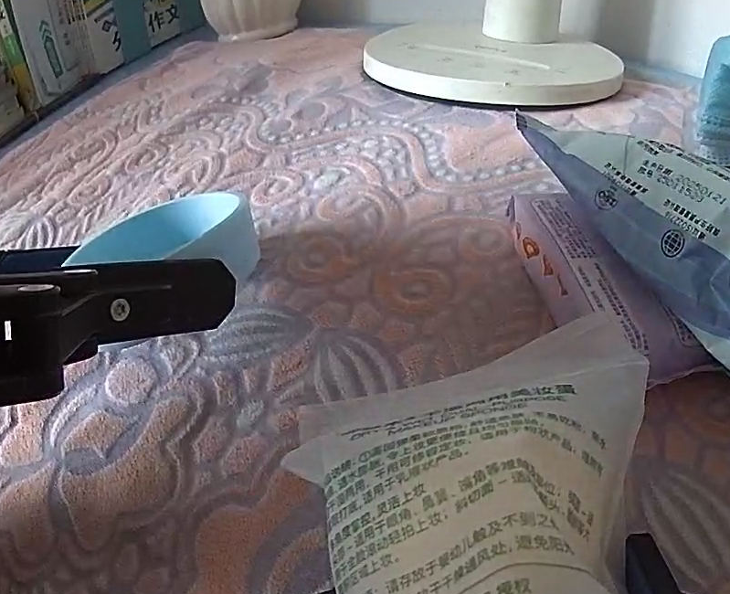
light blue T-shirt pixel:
Light blue T-shirt not visible.
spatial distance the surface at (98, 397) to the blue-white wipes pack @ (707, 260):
18.1 cm.
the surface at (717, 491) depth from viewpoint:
11.2 cm.
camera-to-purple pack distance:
15.0 cm.
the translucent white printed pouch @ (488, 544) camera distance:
7.5 cm.
